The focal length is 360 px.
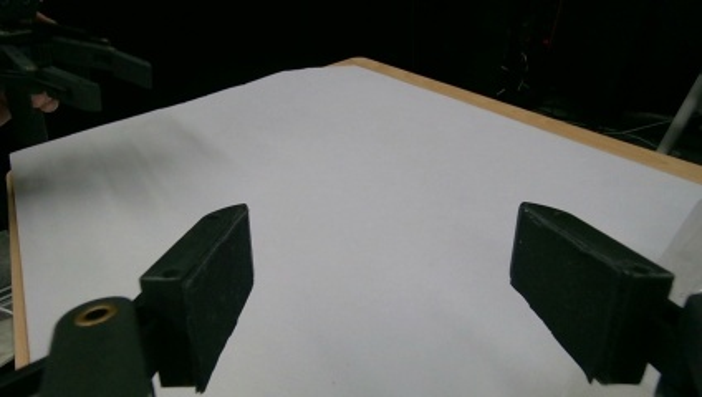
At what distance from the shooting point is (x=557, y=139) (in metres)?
0.400

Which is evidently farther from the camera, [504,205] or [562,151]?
[562,151]

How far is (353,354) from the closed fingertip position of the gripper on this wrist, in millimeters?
141

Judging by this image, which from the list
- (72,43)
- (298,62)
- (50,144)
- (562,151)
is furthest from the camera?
(298,62)

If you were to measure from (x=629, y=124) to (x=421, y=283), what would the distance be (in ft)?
6.194

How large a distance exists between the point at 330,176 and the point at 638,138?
177.7 cm

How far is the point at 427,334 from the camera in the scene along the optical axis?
0.747ft

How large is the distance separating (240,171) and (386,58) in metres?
1.346

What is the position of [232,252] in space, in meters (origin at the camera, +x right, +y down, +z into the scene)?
(-0.026, 0.012, 0.080)

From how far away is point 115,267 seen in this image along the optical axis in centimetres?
28.5

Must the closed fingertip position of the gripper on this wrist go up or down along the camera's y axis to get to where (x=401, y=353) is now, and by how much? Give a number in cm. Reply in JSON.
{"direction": "down", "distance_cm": 8.8}

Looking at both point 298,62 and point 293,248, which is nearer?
point 293,248

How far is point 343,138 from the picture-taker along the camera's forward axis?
42.9 centimetres

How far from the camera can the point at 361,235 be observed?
11.84 inches

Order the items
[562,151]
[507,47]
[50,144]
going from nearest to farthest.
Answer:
[562,151], [50,144], [507,47]

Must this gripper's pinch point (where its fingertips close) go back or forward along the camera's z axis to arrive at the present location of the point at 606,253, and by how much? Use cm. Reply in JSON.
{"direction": "back", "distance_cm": 4.4}

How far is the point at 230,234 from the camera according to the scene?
0.261 ft

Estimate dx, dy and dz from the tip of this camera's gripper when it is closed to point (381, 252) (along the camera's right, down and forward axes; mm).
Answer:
(16, 36, 173)

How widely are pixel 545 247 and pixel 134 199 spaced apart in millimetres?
374

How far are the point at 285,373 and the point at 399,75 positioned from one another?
1.750ft

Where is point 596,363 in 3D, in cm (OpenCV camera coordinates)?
(4.7, 3.2, 6.8)

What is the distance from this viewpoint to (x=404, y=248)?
28.6 cm

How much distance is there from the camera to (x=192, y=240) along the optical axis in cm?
7.5

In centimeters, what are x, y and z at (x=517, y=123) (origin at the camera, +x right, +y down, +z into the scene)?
(20.2, -9.1, 43.3)

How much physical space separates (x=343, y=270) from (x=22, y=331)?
22.3 centimetres

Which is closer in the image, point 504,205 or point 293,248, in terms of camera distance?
point 293,248

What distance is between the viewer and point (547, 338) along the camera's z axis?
22.1 cm
